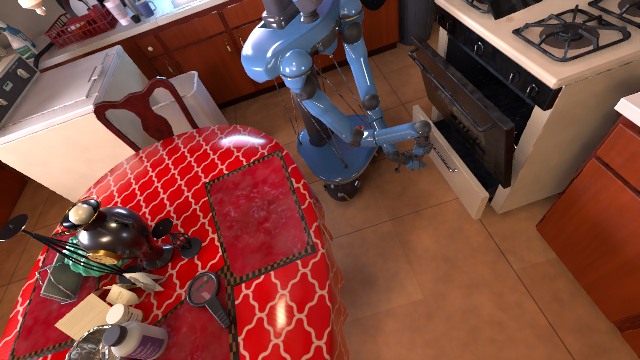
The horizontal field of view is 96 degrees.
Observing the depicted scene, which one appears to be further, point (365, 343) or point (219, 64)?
point (219, 64)

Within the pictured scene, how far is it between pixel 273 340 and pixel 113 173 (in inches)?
45.02

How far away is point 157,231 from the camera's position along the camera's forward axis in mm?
896

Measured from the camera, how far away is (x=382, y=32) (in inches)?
98.84

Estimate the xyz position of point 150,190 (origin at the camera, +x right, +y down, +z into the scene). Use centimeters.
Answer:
(-73.3, 4.5, 125.3)

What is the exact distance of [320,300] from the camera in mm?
822

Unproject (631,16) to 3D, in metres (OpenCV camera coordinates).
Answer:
(1.054, -0.553, 0.981)

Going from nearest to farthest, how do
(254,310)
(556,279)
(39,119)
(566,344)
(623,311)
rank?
(254,310) → (623,311) → (566,344) → (556,279) → (39,119)

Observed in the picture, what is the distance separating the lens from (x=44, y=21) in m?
2.409

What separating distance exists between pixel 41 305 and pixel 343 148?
4.954 ft

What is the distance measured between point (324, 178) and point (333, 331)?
1.001 m

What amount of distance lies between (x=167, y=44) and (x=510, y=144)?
2355 mm

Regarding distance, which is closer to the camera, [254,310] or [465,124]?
[254,310]

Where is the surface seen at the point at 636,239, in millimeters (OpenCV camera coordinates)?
(1007, 189, 922)

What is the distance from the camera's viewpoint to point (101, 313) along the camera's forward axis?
92.0 centimetres

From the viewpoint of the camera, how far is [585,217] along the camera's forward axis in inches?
42.91

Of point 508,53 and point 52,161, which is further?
point 52,161

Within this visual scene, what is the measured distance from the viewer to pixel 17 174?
9.806 ft

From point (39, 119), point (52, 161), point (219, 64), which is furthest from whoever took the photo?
point (219, 64)

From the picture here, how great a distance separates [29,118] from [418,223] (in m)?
2.240

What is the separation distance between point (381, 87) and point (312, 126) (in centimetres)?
104.9

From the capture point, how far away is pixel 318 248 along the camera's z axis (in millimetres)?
915

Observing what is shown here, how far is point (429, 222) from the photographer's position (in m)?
1.672
